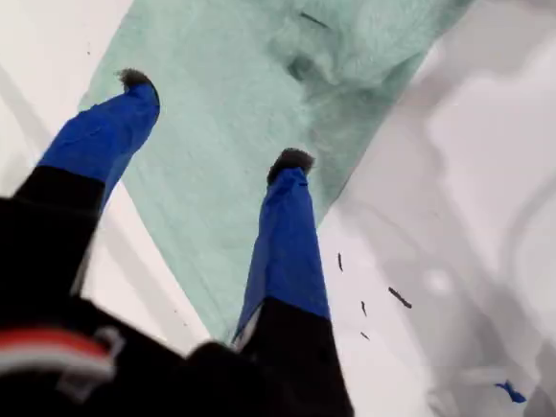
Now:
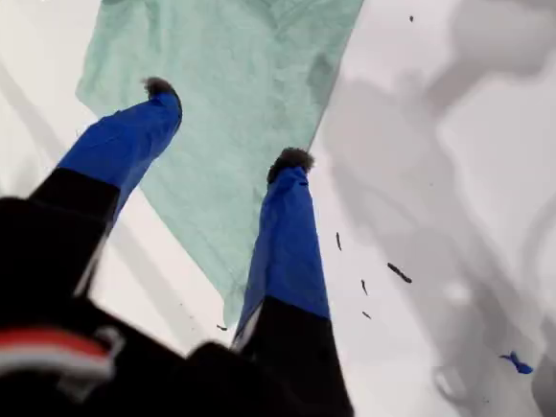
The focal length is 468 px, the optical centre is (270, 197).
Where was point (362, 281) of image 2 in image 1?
[362, 302]
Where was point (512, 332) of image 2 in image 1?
[508, 362]
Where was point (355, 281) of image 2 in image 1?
[354, 302]
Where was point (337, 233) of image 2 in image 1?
[339, 254]
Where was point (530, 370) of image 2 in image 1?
[523, 400]
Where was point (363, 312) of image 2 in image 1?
[362, 332]
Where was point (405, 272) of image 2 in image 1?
[405, 298]
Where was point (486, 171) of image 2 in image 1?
[492, 205]
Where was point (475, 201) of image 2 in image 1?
[479, 234]
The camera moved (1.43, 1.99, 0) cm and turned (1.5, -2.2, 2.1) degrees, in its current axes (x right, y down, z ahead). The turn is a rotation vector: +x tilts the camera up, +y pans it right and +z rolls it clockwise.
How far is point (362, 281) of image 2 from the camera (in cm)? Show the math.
Match in image 1: (362, 302)
Lens distortion: small
With the camera's turn undone = (362, 302) rotated by (-1.5, 2.2, -2.1) degrees = (386, 312)
Shift in y = 312 - 281 = 31 px
Pixels from centre = 312 - 197 = 115 px
Depth = (focal length · move down - pixels from centre · move ahead) / shift = (468 · 1.99 - 115 · 0) / 31 = (931.32 - 0) / 31 = 931.32 / 31 = 30.0 cm
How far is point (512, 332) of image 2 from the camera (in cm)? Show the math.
Match in image 1: (508, 362)
Lens distortion: small
With the camera's turn undone = (508, 362) rotated by (-1.5, 2.2, -2.1) degrees = (540, 370)
Shift in y = 370 - 332 = 38 px
Pixels from centre = 370 - 197 = 173 px
Depth = (focal length · move down - pixels from centre · move ahead) / shift = (468 · 1.99 - 173 · 0) / 38 = (931.32 - 0) / 38 = 931.32 / 38 = 24.5 cm
